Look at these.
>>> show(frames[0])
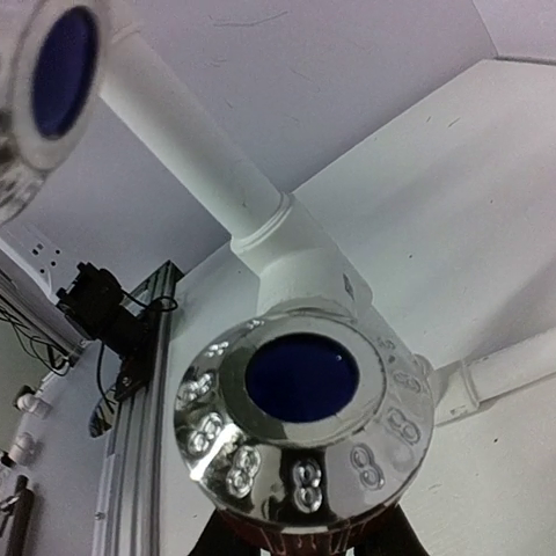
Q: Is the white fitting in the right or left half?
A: Left.
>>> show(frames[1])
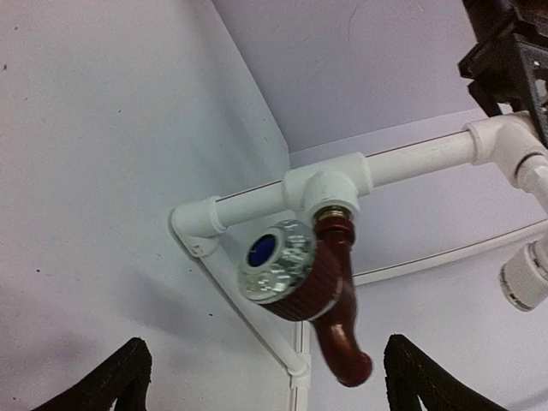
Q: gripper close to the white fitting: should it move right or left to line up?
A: Right.
